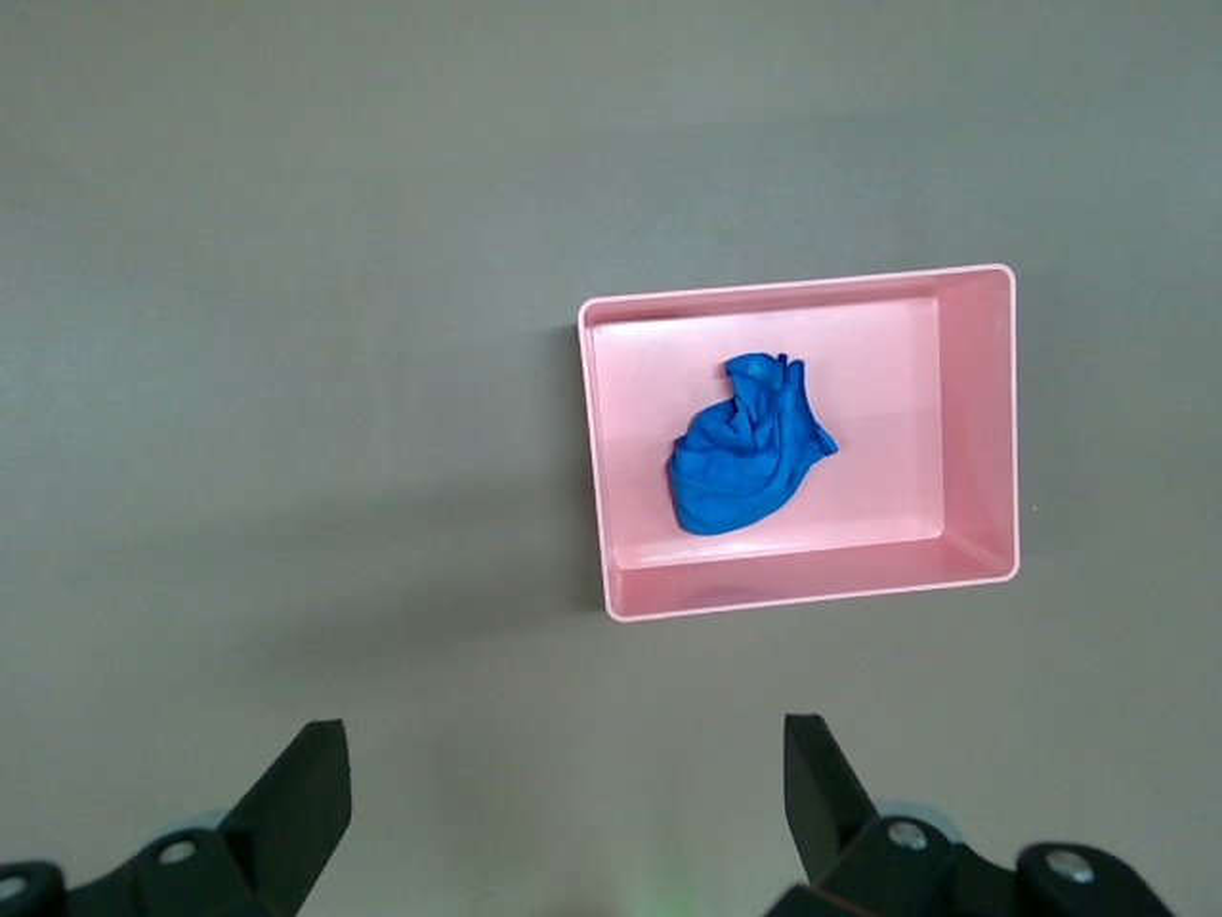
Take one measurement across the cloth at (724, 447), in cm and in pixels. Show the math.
Actual span ≈ 12.8 cm
Edge pixels: (668, 471), (810, 413)
Span in the image = √((810 − 668)² + (471 − 413)²) = 153 px
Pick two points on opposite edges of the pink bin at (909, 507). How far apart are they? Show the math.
Actual span ≈ 33.1 cm
Edge pixels: (594, 461), (1014, 425)
Span in the image = √((1014 − 594)² + (461 − 425)²) = 422 px
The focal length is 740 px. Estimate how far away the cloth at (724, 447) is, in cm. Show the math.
Depth = focal length × actual span ÷ span in the image = 740 × 12.8 ÷ 153 = 61.9 cm
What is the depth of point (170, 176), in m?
0.592
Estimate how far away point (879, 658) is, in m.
0.677
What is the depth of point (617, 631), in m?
0.664
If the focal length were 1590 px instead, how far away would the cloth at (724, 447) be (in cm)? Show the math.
Depth = focal length × actual span ÷ span in the image = 1590 × 12.8 ÷ 153 = 133.0 cm
